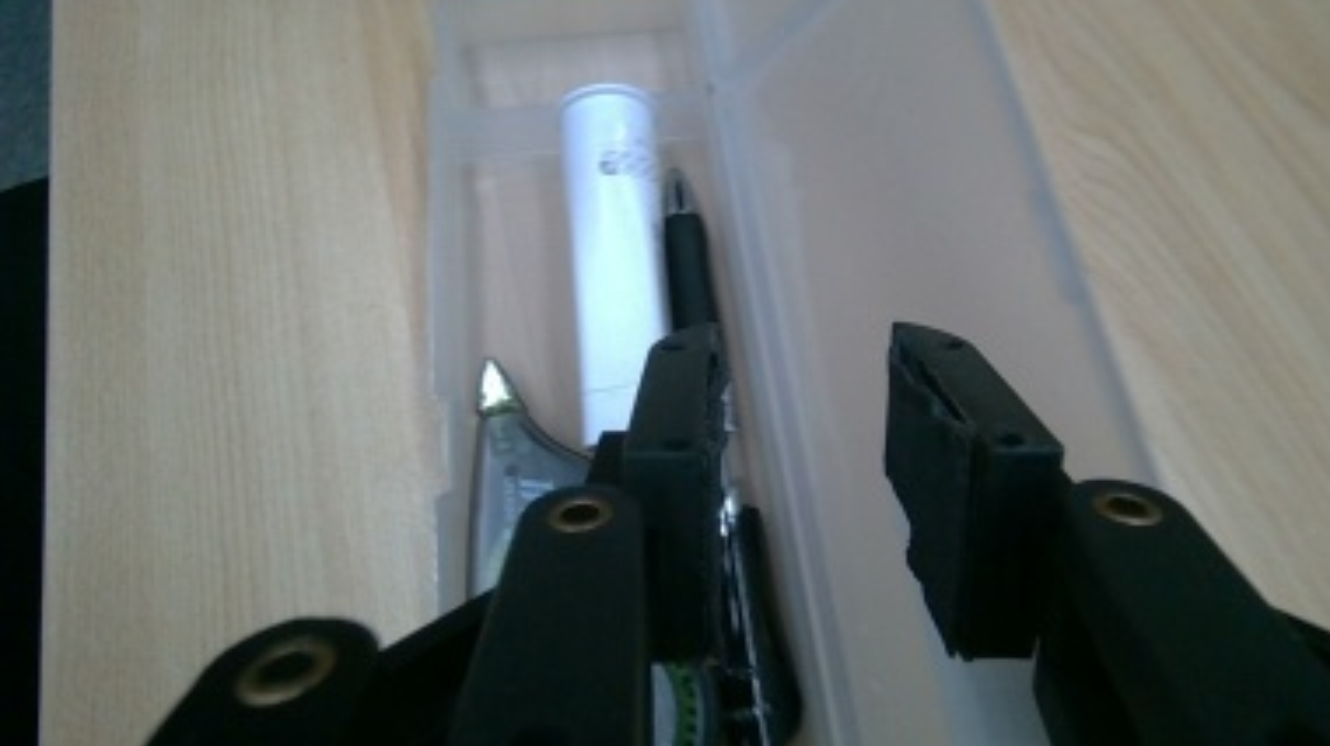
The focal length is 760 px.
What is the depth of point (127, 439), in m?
0.173
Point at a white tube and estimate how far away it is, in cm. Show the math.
Position in the image: (610, 162)
Edge pixels: (574, 267), (658, 261)
Span in the image = sqrt((658 - 574)^2 + (267 - 261)^2) = 84 px
Physical span ≈ 2.1 cm
Distance from the camera = focal length * physical span / span in the image = 760 * 2.1 / 84 = 19.0 cm
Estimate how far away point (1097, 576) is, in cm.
6.2
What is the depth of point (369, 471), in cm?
17.3
